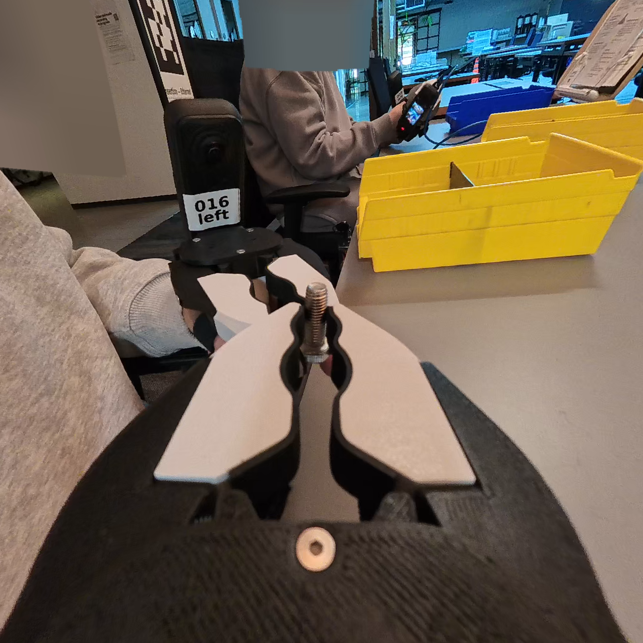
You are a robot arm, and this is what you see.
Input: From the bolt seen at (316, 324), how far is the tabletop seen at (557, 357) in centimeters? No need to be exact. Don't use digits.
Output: Twenty-five centimetres.
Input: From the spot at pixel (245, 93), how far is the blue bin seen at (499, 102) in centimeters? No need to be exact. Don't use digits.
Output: Eighty-one centimetres.
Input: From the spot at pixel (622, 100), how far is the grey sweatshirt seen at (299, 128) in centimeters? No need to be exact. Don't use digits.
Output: Five hundred six centimetres.
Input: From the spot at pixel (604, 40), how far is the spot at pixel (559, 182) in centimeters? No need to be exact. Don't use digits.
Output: Ninety-seven centimetres.
